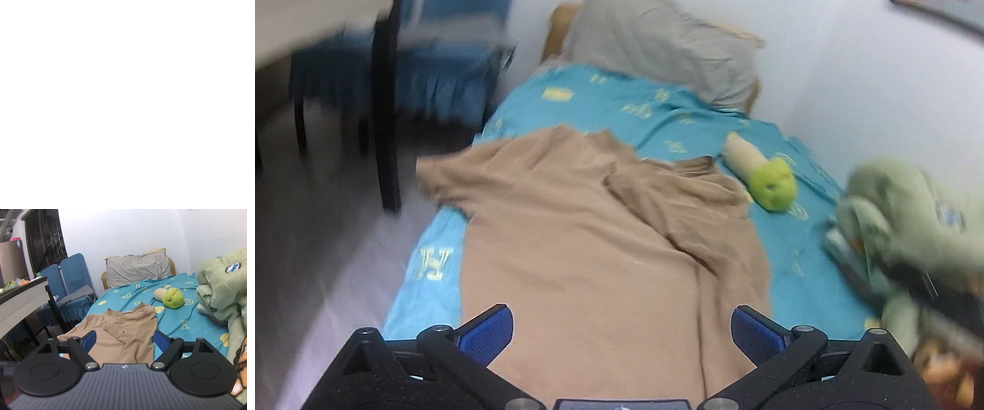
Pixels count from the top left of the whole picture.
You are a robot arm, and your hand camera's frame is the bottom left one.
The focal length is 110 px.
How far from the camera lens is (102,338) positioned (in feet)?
1.50

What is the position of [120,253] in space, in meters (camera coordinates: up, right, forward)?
(0.602, -0.055, 1.263)

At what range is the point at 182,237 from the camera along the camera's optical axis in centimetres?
109.3

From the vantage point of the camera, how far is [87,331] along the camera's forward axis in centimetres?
53.2

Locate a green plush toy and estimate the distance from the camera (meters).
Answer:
(173,298), 0.568 meters

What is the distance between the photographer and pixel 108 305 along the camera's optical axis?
806 mm

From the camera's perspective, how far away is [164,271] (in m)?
1.09

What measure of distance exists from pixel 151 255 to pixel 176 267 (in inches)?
14.34

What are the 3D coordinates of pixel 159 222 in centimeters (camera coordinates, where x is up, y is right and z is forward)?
(96.7, 39.1, 105.3)

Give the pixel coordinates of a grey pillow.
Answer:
(136, 270)

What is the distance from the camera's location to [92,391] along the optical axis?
3.7cm

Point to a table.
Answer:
[23,297]

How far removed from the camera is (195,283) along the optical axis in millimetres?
816

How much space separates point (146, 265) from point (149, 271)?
0.07 metres

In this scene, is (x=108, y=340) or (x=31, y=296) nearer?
(x=108, y=340)

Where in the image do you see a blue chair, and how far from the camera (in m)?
(72, 281), 1.399 m

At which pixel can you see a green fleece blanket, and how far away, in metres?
[222, 295], 0.245 metres

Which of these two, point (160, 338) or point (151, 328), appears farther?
point (151, 328)

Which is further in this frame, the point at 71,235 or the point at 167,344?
the point at 71,235

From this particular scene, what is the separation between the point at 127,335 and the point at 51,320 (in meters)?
1.21

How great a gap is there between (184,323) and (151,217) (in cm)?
125.3

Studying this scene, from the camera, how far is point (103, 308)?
0.79 m
